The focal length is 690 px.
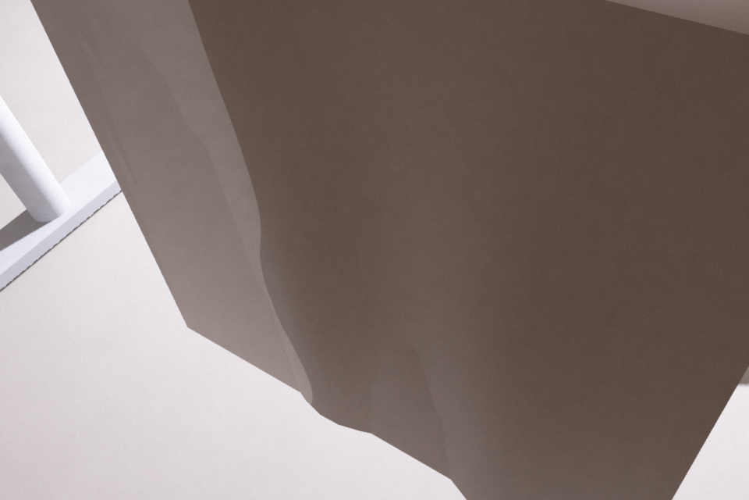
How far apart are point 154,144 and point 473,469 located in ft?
0.444

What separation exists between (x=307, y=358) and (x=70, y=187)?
25.6 centimetres

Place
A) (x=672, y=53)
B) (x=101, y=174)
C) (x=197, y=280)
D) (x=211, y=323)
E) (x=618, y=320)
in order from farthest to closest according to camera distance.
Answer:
1. (x=101, y=174)
2. (x=211, y=323)
3. (x=197, y=280)
4. (x=618, y=320)
5. (x=672, y=53)

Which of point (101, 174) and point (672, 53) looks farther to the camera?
point (101, 174)

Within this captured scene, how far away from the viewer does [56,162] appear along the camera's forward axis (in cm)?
45.2

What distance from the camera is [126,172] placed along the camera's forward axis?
0.733ft

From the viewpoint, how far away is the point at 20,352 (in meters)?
0.356

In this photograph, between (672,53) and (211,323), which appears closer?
(672,53)

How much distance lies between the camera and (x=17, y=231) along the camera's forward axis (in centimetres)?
39.7

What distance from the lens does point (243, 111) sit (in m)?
0.155

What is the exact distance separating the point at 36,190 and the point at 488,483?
30.0cm

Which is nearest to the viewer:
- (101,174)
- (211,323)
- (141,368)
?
(211,323)

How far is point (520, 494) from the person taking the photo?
0.197m

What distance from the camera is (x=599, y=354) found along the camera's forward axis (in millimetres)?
134

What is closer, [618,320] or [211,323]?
[618,320]

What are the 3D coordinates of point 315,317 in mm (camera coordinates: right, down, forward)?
(-18, 20, 206)

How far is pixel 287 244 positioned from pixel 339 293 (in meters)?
0.019

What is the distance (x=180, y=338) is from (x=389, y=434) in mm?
150

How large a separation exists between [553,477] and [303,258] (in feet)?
0.286

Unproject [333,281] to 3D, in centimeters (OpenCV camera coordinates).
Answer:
(-1.1, 0.9, 18.6)

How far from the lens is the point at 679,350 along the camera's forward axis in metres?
0.121

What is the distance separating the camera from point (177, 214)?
223 millimetres

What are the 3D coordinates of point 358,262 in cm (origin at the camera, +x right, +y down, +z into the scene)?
(-0.4, 0.3, 17.3)
